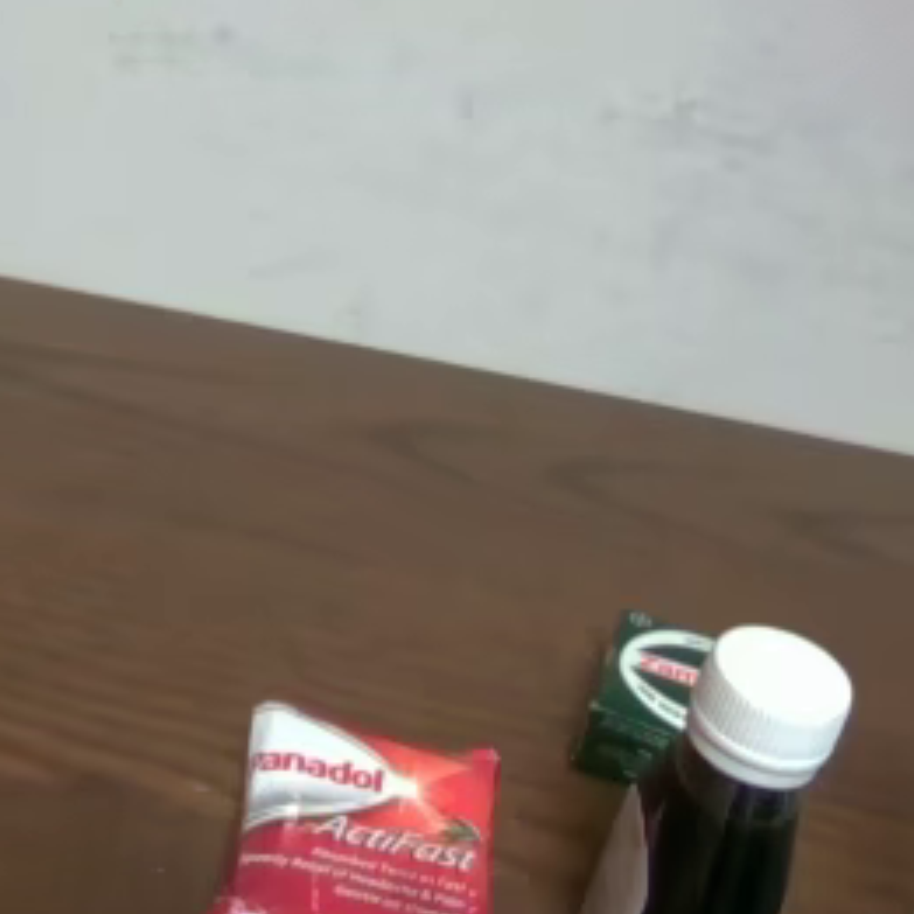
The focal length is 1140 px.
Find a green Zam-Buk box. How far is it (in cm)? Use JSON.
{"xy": [635, 716], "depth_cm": 35.2}
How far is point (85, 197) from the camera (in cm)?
60.1
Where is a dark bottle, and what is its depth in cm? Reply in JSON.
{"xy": [691, 873], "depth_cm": 24.0}
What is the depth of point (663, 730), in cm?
34.8
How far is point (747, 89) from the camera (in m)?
0.53
